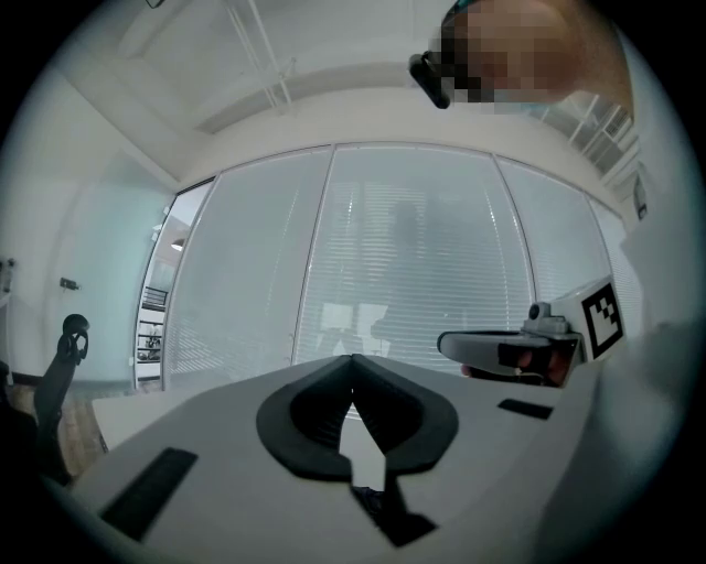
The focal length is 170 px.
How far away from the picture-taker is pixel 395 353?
62.1 centimetres

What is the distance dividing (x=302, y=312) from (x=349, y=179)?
0.792m

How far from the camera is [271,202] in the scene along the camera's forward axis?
3.093 feet

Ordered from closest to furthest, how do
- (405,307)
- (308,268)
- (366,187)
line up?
(405,307)
(308,268)
(366,187)

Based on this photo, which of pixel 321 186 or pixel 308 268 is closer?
pixel 308 268

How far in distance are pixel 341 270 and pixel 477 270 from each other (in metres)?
0.627

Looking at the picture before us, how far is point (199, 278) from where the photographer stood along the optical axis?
89.1 cm

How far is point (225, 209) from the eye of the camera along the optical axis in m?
1.021

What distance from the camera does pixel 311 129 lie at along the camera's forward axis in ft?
3.201

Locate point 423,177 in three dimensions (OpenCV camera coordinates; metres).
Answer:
(0.403, -0.595, 0.827)

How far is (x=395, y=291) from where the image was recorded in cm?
68.7

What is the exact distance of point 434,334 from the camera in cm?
61.9

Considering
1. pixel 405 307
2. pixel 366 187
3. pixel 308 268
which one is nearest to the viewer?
pixel 405 307

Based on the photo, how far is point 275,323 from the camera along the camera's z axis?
72.4cm

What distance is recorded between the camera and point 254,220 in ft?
3.036

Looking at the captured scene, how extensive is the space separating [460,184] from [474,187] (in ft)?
0.303

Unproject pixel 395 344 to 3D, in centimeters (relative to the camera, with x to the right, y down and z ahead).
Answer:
(17.0, 25.5, 63.1)

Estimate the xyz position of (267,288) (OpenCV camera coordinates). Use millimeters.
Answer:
(-429, 36, 781)

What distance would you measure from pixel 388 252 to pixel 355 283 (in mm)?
206

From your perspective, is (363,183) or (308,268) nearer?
(308,268)

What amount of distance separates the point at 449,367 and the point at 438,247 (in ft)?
1.723

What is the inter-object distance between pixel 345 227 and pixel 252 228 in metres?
0.599
